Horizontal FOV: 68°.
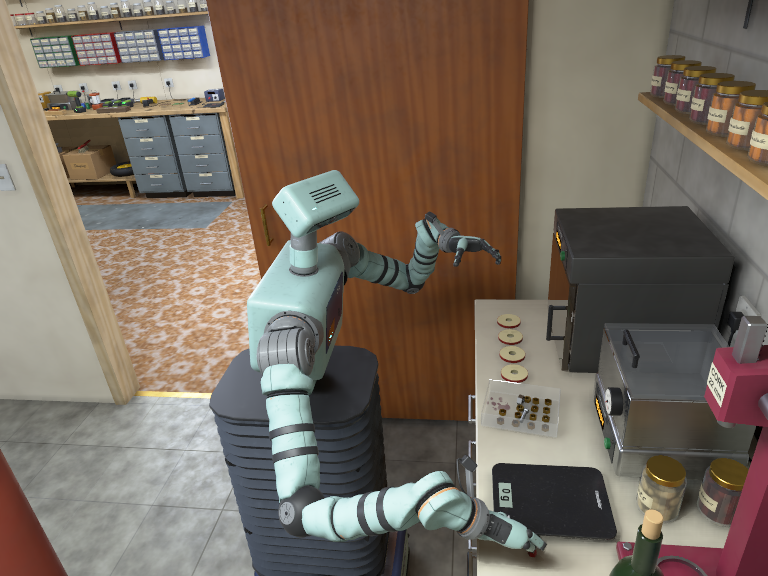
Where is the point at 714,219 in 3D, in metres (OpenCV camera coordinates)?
(0.843, -0.175, 1.448)

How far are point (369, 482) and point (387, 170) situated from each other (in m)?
1.09

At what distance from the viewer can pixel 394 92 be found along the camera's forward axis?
1930 mm

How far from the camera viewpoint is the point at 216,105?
205.95 inches

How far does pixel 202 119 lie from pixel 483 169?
4.01 m

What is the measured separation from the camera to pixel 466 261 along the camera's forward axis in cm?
220.0

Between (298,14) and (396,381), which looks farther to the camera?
(396,381)

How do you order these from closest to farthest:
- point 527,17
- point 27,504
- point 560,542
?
1. point 27,504
2. point 560,542
3. point 527,17

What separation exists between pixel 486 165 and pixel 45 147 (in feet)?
5.89

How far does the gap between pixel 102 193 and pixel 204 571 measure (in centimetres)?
514.4

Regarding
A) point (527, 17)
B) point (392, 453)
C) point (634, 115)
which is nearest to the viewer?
point (527, 17)

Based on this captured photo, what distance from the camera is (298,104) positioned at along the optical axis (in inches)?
78.48

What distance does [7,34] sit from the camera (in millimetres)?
2146

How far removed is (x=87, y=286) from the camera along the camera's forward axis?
2596mm

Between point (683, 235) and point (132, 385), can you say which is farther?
point (132, 385)

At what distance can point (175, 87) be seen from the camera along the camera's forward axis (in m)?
5.76

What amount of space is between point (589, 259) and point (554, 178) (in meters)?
0.82

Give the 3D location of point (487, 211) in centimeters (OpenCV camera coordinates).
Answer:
(38.1, -28.2, 209.0)

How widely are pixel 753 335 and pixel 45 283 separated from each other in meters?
2.76

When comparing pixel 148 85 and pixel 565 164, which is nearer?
pixel 565 164

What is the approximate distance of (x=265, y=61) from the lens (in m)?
1.94

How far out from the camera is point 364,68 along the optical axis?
190.5 centimetres

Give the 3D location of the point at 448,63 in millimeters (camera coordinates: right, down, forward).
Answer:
(212, -737, 1863)
